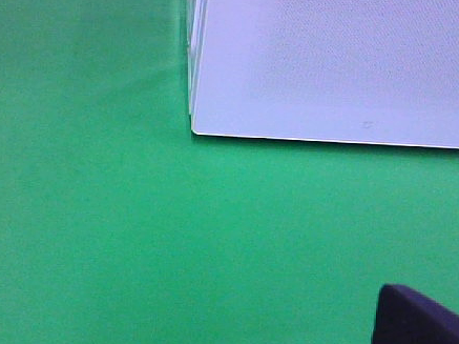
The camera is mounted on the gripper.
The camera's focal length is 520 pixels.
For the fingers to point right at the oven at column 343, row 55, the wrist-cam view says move up.
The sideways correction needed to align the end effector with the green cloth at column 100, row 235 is 0.055 m to the left.
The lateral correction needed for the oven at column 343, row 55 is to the right.
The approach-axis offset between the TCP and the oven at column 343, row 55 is 0.337 m.
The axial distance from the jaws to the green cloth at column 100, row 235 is 0.284 m.
